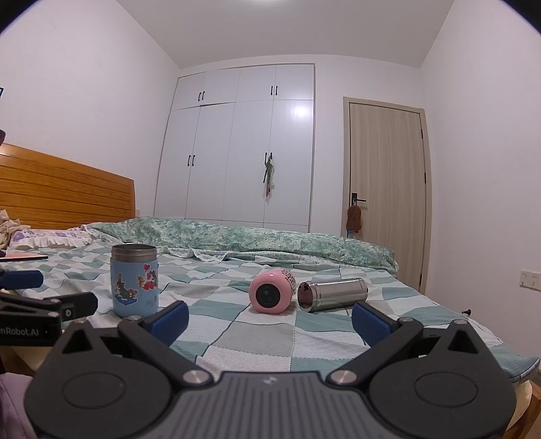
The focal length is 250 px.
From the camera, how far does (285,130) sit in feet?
7.575

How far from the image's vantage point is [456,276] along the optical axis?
1.611m

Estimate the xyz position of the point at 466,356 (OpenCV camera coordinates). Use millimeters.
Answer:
(58, 34, 53)

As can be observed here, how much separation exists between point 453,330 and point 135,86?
2787 mm

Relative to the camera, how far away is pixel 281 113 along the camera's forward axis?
2310 millimetres

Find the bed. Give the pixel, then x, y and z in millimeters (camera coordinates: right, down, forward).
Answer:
(264, 348), at (-10, 128, 290)

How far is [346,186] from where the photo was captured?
2224 millimetres

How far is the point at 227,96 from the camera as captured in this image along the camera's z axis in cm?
240.2

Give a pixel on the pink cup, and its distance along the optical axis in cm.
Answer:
(272, 292), 44.0 cm

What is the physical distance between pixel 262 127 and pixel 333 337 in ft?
7.903

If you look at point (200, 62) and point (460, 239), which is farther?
point (200, 62)

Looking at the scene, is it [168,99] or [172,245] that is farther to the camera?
[168,99]

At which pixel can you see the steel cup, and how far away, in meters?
(333,293), 0.486 meters

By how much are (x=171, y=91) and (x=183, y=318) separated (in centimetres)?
323.7

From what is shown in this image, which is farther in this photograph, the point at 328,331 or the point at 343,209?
the point at 343,209

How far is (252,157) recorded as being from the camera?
7.763 feet

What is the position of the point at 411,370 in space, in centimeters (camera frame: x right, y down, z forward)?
(3.7, 3.4, 5.4)

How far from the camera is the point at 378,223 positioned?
2.182 meters

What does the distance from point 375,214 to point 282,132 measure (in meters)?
1.189

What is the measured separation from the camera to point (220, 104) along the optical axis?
2.416 metres
